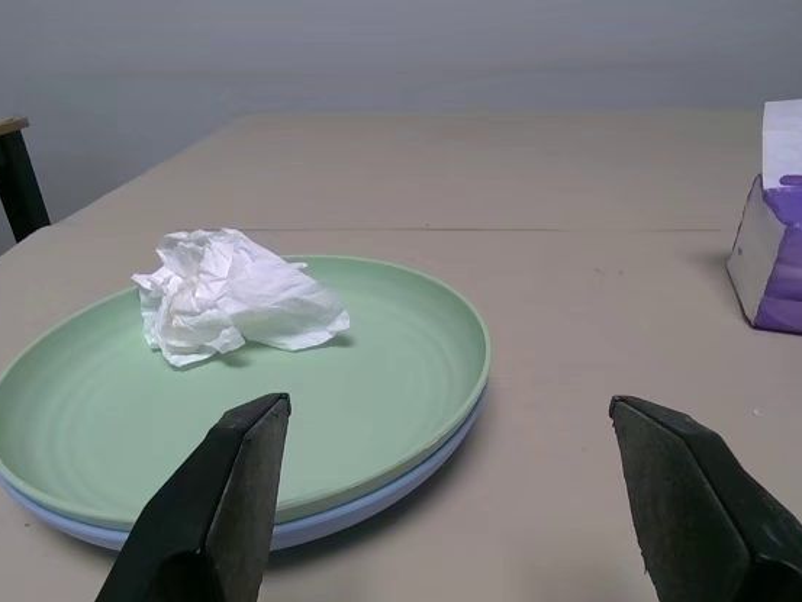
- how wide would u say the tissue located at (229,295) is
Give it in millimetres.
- 53 mm
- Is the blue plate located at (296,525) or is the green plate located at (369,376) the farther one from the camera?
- the green plate
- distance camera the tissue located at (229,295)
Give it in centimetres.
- 24.8 cm
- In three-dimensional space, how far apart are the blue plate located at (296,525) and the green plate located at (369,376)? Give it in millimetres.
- 91 mm
